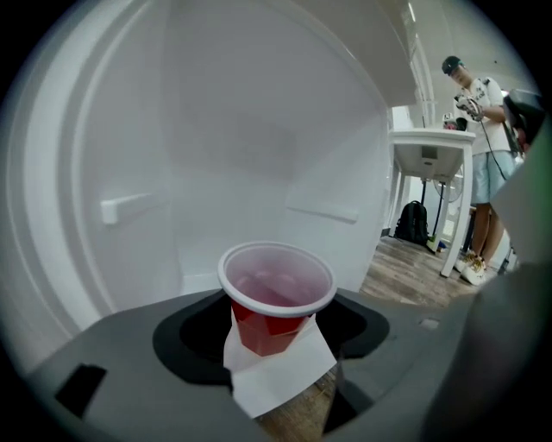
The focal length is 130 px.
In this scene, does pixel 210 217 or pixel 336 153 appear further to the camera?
pixel 210 217

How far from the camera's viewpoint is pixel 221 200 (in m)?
0.19

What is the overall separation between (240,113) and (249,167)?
0.08 meters

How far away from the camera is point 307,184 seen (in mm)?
204

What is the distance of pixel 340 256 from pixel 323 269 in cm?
11.3

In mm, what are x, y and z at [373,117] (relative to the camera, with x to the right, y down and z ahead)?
(122, -130, 114)

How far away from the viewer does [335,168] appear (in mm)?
165

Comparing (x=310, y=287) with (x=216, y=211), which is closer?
(x=310, y=287)

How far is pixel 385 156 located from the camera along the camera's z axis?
0.12 metres

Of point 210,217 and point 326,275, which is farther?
point 210,217

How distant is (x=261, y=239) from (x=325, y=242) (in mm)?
114

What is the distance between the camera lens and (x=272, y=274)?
97 mm

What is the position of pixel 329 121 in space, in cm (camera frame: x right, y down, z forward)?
(8.1, -14.9, 15.8)

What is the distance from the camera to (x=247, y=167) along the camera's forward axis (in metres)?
0.19

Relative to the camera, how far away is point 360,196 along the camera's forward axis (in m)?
0.15

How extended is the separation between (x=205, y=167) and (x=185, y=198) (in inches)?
2.05

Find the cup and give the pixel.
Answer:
[277, 298]

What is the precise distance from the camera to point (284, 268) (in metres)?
0.10
